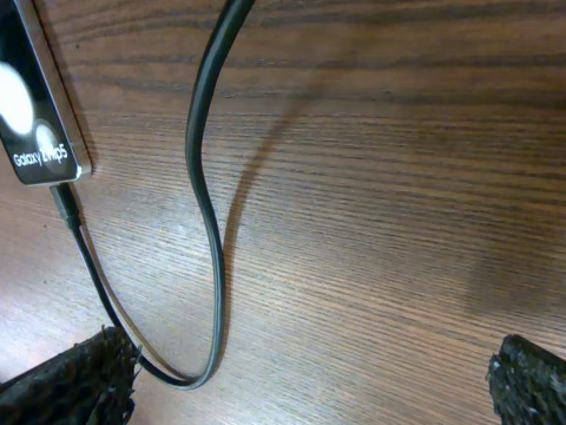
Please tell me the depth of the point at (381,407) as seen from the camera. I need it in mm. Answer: It's roughly 141 millimeters from the lens.
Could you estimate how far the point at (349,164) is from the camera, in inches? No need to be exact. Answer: That's 5 inches.
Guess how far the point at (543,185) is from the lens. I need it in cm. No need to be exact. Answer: 9 centimeters or so.
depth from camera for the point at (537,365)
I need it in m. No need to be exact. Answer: Close to 0.07 meters.
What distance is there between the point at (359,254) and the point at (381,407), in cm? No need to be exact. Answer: That's roughly 6 centimeters.
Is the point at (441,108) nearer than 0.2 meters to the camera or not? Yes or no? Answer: yes
